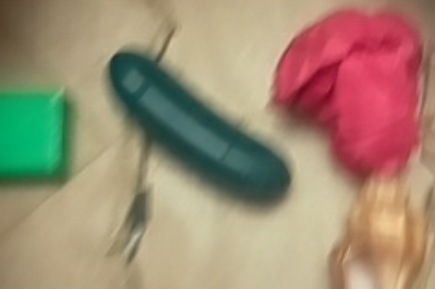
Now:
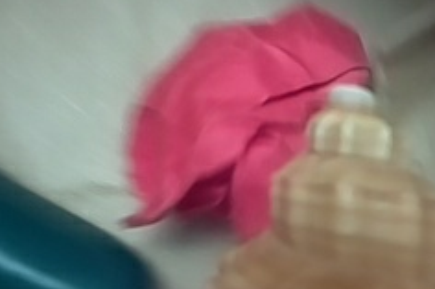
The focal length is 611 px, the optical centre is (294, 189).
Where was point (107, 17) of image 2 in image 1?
[269, 15]
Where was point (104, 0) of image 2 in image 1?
[267, 5]
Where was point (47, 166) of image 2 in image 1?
[229, 100]
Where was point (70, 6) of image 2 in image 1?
[247, 7]
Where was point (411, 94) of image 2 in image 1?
out of view
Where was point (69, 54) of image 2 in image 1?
[245, 35]
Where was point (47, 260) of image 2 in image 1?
[235, 147]
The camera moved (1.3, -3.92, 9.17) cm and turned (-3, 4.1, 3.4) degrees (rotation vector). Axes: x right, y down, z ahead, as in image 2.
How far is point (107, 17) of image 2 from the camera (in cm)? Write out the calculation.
In image 1: (269, 15)
Lens distortion: small
With the camera's turn undone = (269, 15) rotated by (3, -4.1, -3.4) degrees = (213, -18)
Disparity in x = 213 − 107 = 106 px
Pixels from centre = 213 − 294 = -81 px
Depth = (focal length × move right − pixels from centre × move ahead) / disparity = (611 × 1.3 − (-81) × 9.17) / 106 = (794.3 − (-742.77)) / 106 = 1537.07 / 106 = 14.5 cm
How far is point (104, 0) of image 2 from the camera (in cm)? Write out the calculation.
In image 1: (267, 5)
Lens distortion: small
With the camera's turn undone = (267, 5) rotated by (3, -4.1, -3.4) degrees = (210, -28)
Disparity in x = 210 − 104 = 106 px
Pixels from centre = 210 − 294 = -84 px
Depth = (focal length × move right − pixels from centre × move ahead) / disparity = (611 × 1.3 − (-84) × 9.17) / 106 = (794.3 − (-770.28)) / 106 = 1564.58 / 106 = 14.8 cm
